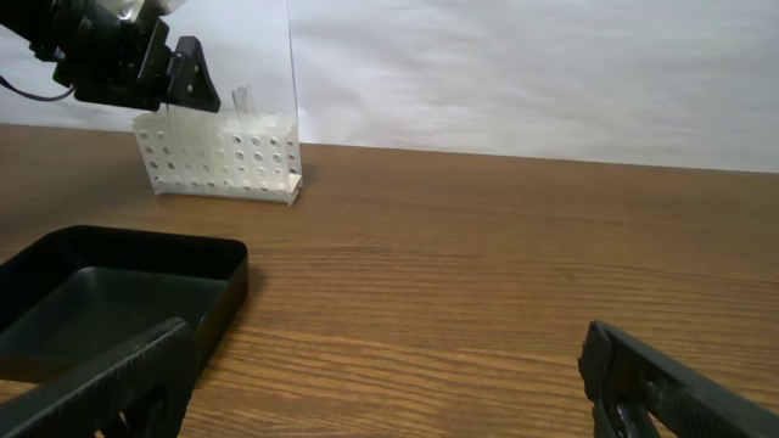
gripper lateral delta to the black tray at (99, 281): 26.5 cm to the left
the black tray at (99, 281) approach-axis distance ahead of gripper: 21.1 cm
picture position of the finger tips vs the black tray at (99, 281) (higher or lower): lower
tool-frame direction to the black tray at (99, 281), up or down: down
